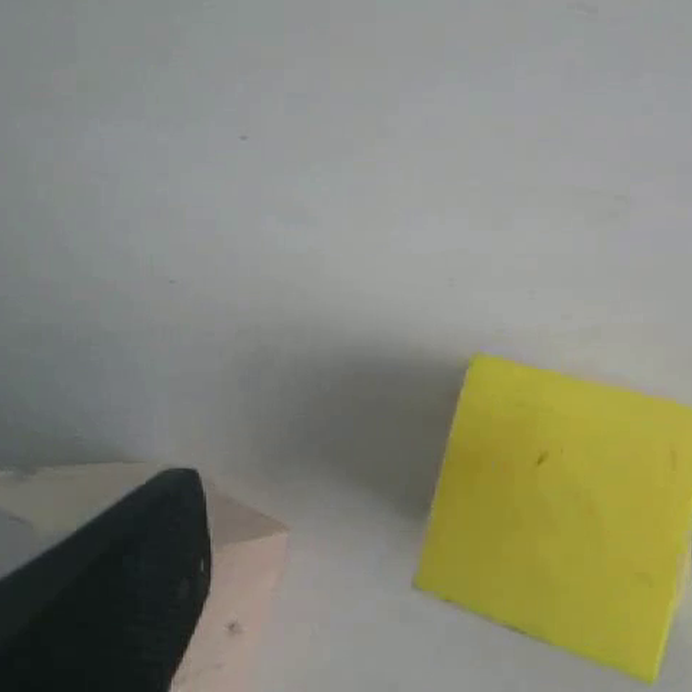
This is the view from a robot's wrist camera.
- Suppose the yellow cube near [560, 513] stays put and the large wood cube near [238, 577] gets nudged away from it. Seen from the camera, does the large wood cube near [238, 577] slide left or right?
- Left
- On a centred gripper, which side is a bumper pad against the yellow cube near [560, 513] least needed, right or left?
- Left
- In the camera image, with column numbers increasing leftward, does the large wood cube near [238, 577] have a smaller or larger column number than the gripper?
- Larger
